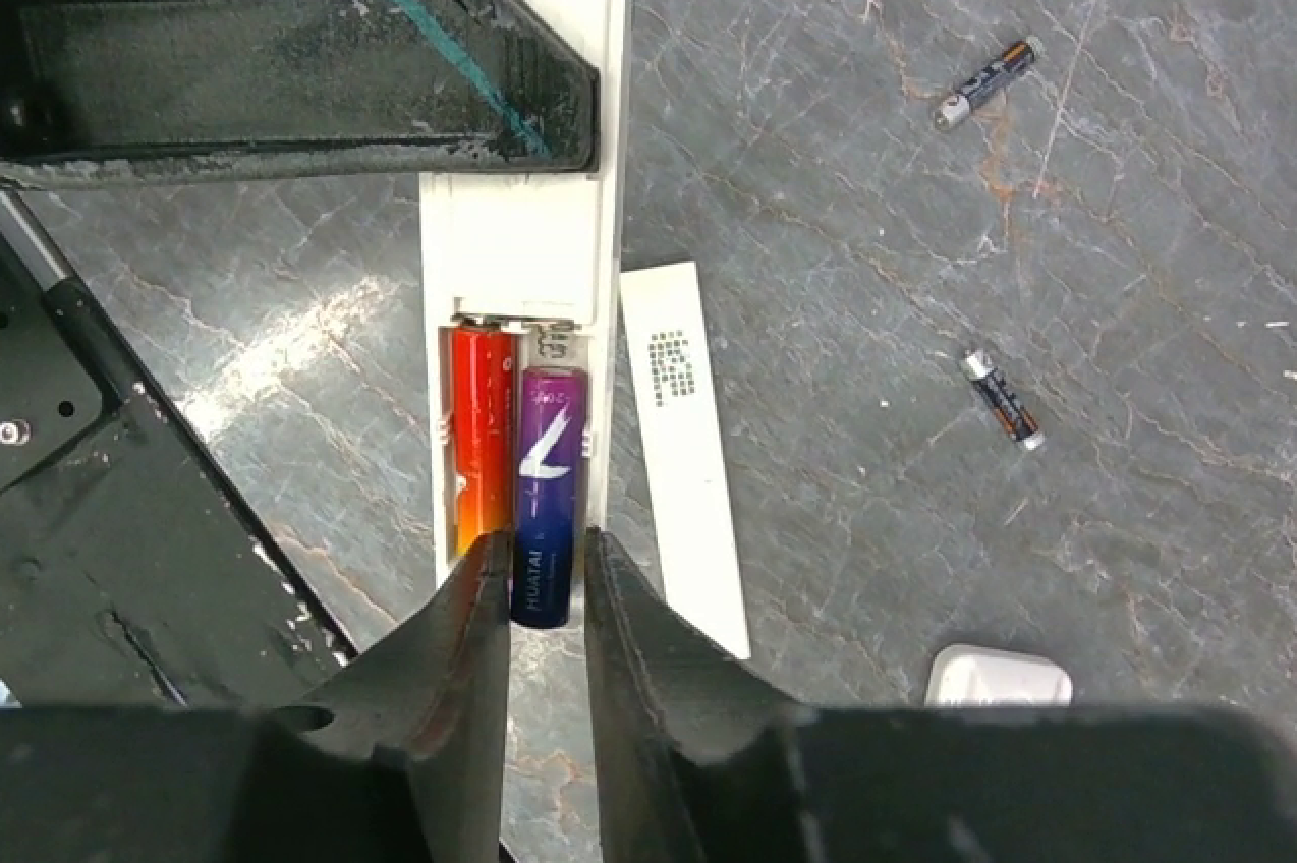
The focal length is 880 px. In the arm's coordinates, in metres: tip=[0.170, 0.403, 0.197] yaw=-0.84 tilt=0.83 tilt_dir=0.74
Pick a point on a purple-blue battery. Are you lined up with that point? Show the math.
Purple-blue battery: pixel (556, 385)
Spot straight below the gripper: (547, 549)
Offset right in the image ≈ 0.002 m
Offset up in the image ≈ 0.028 m
Image right, in the arm's axes = (cos(yaw), sin(yaw)) = (cos(-0.84), sin(-0.84)) = (0.667, -0.745)
Image up, in the arm's axes = (-sin(yaw), cos(yaw)) = (0.745, 0.667)
Move = offset right × image right + offset up × image up = 0.002 × (0.667, -0.745) + 0.028 × (0.745, 0.667) = (0.022, 0.017) m
New position = tip + move = (0.170, 0.403) + (0.022, 0.017) = (0.192, 0.420) m
Distance to move = √(0.022² + 0.017²) = 0.028 m
Lined up (within 0.02 m)? 0.028 ≥ 0.02, so no
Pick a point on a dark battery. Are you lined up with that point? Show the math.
Dark battery: pixel (1012, 414)
Spot straight below the gripper: (547, 549)
Offset right in the image ≈ 0.165 m
Offset up in the image ≈ 0.020 m
Image right, in the arm's axes = (cos(yaw), sin(yaw)) = (cos(-0.84), sin(-0.84)) = (0.667, -0.745)
Image up, in the arm's axes = (-sin(yaw), cos(yaw)) = (0.745, 0.667)
Move = offset right × image right + offset up × image up = 0.165 × (0.667, -0.745) + 0.020 × (0.745, 0.667) = (0.125, -0.110) m
New position = tip + move = (0.170, 0.403) + (0.125, -0.110) = (0.295, 0.293) m
Distance to move = √(0.125² + (-0.110)²) = 0.167 m
Lined up (within 0.02 m)? 0.167 ≥ 0.02, so no
